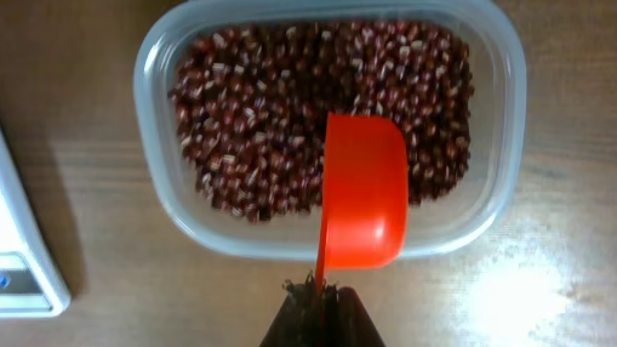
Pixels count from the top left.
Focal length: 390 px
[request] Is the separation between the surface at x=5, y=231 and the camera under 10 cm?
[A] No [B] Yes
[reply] [A]
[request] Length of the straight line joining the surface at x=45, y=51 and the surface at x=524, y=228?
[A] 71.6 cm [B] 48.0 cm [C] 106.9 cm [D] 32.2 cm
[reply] [D]
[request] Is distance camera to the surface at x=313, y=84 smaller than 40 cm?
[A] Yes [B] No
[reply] [A]
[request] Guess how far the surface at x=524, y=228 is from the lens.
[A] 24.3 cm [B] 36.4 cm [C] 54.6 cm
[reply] [A]
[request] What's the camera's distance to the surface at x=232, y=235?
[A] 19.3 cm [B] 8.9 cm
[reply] [A]
